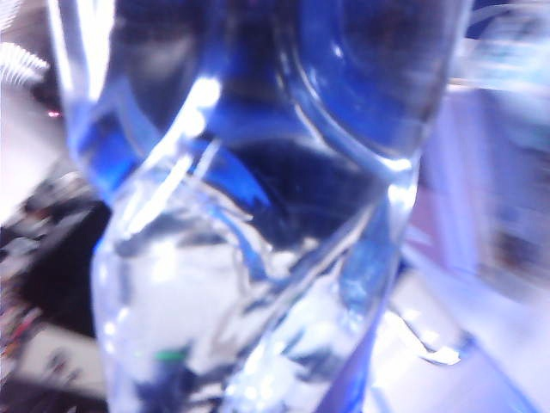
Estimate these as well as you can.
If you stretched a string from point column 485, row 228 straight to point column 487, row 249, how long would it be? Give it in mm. Roughly 31mm.
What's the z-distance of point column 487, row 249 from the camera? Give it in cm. That's 44.2cm.
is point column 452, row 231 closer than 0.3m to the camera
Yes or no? No
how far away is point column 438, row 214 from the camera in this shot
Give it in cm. It's about 43.2cm away.
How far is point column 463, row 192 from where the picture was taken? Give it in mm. Somewhere near 409mm.
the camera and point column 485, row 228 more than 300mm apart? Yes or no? Yes
